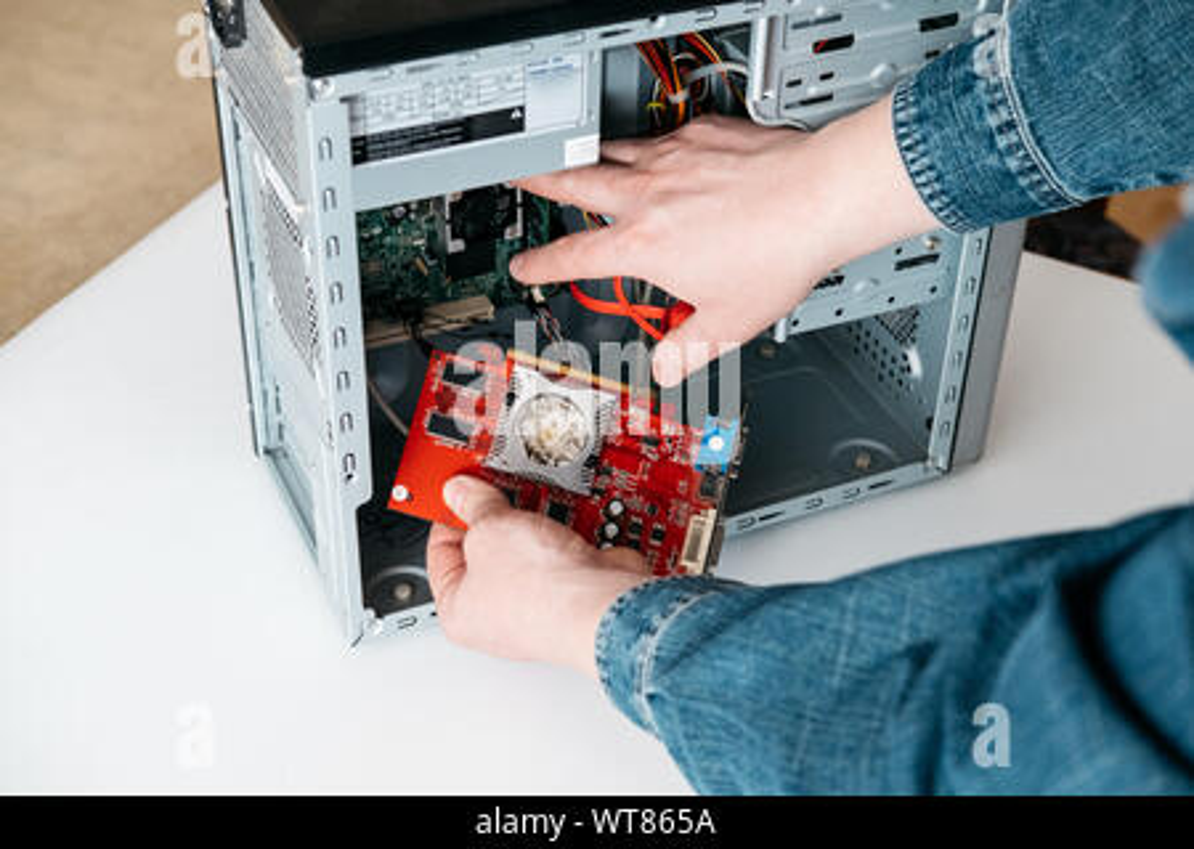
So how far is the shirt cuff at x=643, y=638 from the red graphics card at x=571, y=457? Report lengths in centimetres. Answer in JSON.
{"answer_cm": 25.2}

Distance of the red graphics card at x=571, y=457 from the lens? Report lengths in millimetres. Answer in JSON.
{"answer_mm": 1359}

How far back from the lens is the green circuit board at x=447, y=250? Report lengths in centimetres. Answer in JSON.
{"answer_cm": 146.0}

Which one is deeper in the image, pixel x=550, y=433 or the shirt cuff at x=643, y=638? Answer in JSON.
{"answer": "pixel x=550, y=433"}

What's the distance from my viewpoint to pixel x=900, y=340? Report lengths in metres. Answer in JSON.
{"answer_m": 1.495}

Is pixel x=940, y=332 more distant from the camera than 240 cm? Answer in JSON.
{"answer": false}

